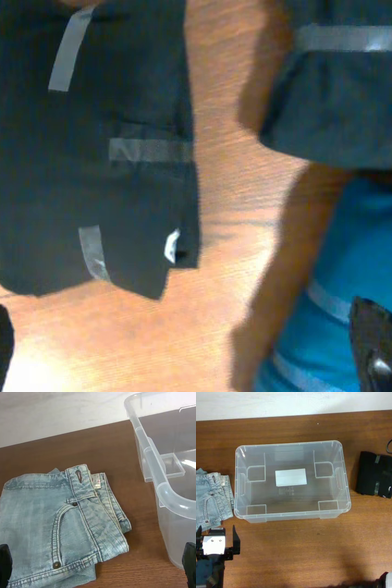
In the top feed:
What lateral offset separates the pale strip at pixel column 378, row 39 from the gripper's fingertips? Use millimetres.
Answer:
right: 117
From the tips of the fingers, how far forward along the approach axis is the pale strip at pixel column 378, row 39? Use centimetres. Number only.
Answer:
14.2
